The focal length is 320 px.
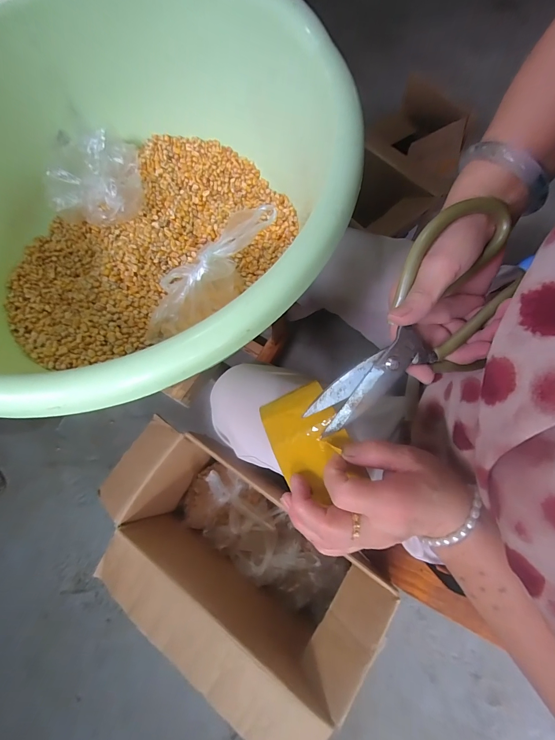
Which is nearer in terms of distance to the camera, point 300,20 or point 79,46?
point 300,20

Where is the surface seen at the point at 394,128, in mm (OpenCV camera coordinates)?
(344, -712, 947)

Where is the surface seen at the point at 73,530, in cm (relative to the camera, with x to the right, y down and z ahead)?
(-49.3, 38.9, 77.5)

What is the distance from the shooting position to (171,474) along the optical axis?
55.7 centimetres

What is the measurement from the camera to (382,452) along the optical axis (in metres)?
0.238

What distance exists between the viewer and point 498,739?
623 millimetres

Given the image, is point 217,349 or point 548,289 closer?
point 548,289

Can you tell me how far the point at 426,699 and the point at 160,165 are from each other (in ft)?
3.788

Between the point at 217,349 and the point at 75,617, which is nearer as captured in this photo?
the point at 217,349

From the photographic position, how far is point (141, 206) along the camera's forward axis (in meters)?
0.543

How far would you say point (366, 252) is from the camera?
17.80 inches

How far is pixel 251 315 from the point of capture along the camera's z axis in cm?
26.4

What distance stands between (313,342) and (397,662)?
74.1 cm

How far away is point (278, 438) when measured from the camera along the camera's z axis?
0.262 meters

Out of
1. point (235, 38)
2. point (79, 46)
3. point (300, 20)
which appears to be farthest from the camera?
point (79, 46)

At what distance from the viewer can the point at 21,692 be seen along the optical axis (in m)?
0.649

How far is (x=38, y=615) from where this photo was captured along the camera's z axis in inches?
27.57

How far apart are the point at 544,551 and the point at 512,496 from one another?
0.027m

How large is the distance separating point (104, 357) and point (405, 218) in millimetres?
614

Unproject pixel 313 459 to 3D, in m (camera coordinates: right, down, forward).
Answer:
(0.029, 0.071, 0.253)

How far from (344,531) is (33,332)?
0.480m

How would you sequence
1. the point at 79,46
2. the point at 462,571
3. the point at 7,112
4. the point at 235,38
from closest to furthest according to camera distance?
the point at 462,571, the point at 235,38, the point at 79,46, the point at 7,112

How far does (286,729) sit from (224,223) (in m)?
0.699
